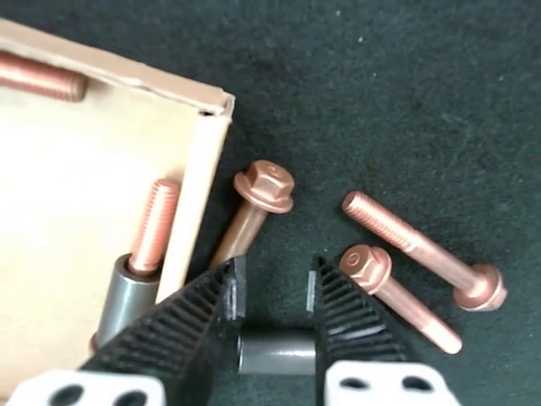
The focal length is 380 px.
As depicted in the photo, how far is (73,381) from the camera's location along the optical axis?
7.1cm

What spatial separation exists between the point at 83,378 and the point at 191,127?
0.260ft

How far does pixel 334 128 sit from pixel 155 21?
6.5cm

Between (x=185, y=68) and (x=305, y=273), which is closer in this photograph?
(x=185, y=68)

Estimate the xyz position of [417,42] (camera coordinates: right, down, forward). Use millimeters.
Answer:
(48, -48, 121)

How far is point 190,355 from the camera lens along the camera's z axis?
8.3cm

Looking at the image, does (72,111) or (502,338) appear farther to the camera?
(502,338)

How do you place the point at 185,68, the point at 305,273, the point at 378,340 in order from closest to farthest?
1. the point at 378,340
2. the point at 185,68
3. the point at 305,273

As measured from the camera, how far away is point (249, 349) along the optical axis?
0.501ft

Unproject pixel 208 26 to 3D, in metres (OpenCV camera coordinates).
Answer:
(-0.016, -0.051, 0.116)

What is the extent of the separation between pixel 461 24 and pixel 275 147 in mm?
69

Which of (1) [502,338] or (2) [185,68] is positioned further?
(1) [502,338]

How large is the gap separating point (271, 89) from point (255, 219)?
0.044m

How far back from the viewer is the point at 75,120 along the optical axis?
0.124 metres

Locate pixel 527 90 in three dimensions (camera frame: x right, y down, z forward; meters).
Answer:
(0.087, -0.035, 0.126)

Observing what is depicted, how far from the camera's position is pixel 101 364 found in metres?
0.078

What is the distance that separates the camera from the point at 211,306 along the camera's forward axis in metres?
0.100

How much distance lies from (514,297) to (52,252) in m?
0.188

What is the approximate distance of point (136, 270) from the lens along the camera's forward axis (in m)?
0.129

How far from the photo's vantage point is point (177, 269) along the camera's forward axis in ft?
0.400

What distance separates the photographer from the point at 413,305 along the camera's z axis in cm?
15.3

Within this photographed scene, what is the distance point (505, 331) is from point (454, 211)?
0.237 feet

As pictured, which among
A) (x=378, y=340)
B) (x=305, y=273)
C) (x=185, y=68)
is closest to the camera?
(x=378, y=340)
